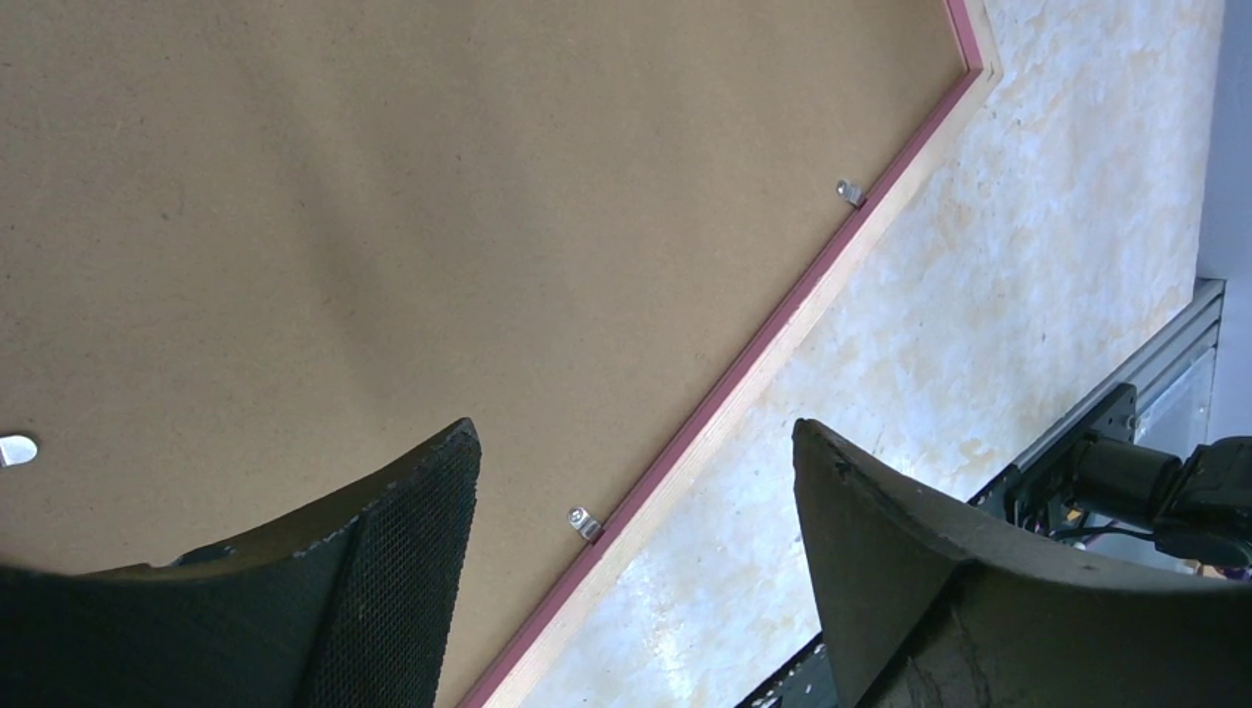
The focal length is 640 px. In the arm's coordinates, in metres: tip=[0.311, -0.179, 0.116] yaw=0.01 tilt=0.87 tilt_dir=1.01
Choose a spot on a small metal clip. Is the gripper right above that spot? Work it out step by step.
Small metal clip: at (585, 524)
Spot straight below the gripper: (486, 365)
Error right in the picture ≈ 0.043 m
Error up in the picture ≈ -0.074 m
Picture right, in the arm's axes = (cos(yaw), sin(yaw)) = (cos(0.01), sin(0.01)) = (1.000, 0.010)
Picture up, in the arm's axes = (-sin(yaw), cos(yaw)) = (-0.010, 1.000)
Move = error right * picture right + error up * picture up = 0.043 * (1.000, 0.010) + (-0.074) * (-0.010, 1.000) = (0.044, -0.074) m
Target = tip + move = (0.311, -0.179) + (0.044, -0.074) = (0.355, -0.253) m
Distance to move = sqrt(0.044^2 + (-0.074)^2) = 0.086 m
Lined up (within 0.02 m)? 0.086 >= 0.02, so no
